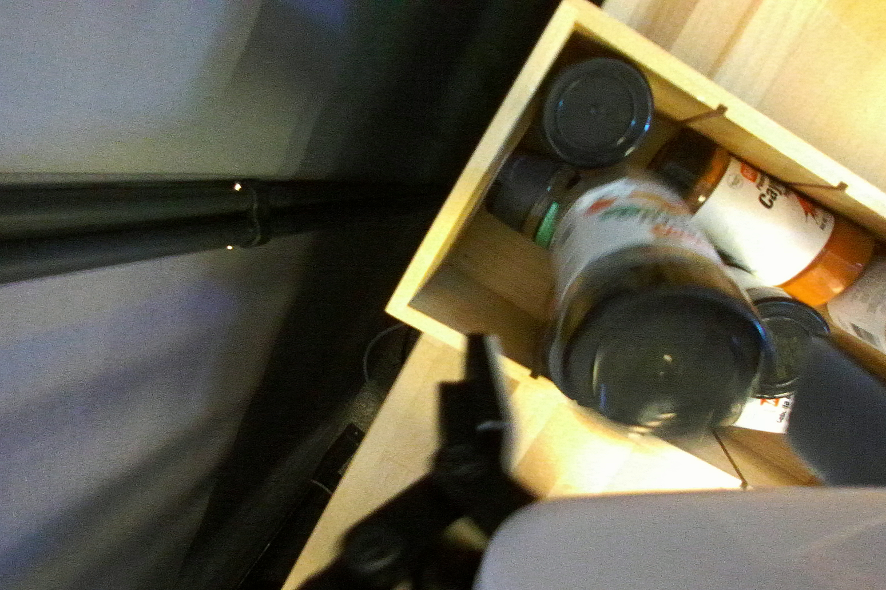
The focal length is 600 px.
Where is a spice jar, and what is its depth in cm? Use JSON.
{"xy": [782, 236], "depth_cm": 29.4}
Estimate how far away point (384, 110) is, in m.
0.588
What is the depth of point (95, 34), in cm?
25.7
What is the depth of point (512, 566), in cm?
7.3
